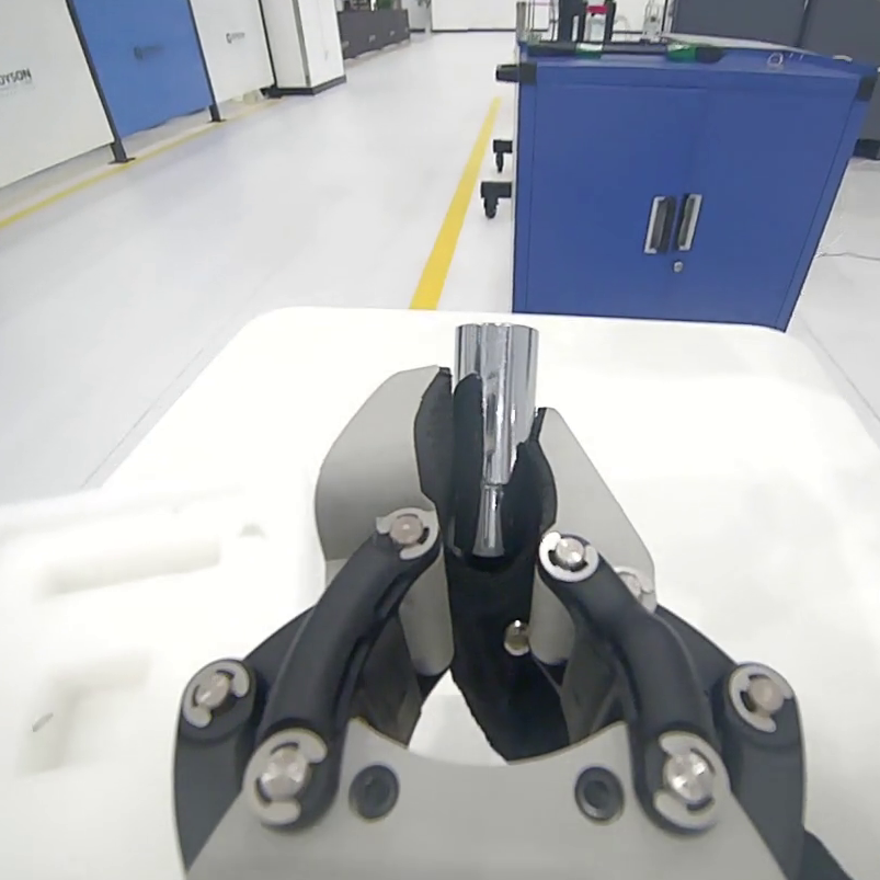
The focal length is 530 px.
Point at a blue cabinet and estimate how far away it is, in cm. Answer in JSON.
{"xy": [690, 187], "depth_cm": 99.1}
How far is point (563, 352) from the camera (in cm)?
52.7
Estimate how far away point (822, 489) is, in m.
0.382
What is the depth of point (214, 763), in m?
0.062
